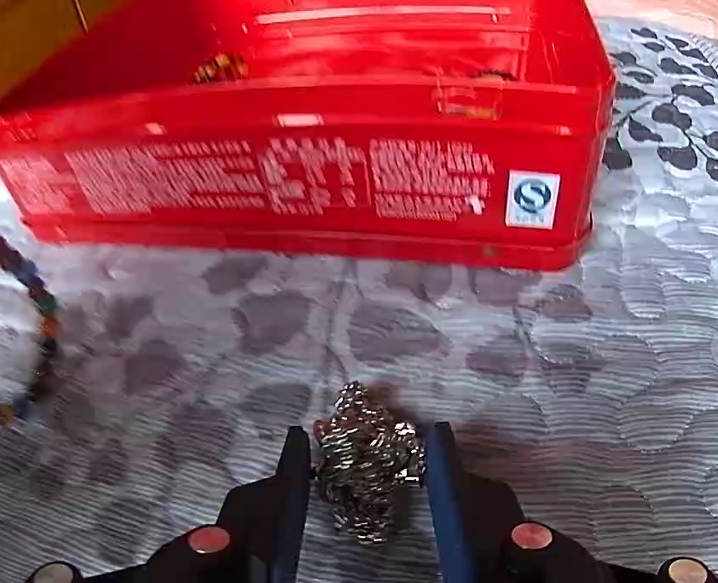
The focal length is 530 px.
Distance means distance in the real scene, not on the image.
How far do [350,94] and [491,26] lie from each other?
236mm

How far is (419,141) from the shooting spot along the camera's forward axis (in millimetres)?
144

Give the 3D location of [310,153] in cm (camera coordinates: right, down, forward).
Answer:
(-1.5, -4.2, 15.4)

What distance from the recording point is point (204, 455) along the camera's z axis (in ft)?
0.459

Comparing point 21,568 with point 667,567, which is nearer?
point 667,567

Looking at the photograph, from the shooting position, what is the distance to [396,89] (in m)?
0.132

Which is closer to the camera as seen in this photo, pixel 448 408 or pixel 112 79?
pixel 448 408

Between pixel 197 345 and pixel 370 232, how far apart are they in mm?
69

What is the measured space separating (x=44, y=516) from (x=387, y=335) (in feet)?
0.403

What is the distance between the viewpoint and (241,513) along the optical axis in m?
0.089

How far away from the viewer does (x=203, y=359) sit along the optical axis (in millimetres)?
164

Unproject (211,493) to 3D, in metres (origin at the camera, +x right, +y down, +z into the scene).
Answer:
(-0.041, 0.055, 0.132)

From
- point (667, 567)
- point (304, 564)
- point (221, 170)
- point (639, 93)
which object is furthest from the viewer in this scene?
point (639, 93)

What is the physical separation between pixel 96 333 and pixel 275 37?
0.268m

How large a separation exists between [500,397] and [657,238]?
95 mm

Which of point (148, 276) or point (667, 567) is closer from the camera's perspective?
point (667, 567)

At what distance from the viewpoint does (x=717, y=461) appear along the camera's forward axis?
115mm

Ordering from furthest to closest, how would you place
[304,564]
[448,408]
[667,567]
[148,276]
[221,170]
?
[148,276] > [221,170] > [448,408] > [304,564] > [667,567]

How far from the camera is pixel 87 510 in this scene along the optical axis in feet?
0.426

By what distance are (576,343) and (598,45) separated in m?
0.094

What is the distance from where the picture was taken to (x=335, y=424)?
13.7cm

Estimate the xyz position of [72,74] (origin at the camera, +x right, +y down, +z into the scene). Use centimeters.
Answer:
(-15.2, -11.6, 23.3)

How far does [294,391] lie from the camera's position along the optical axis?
0.152 metres
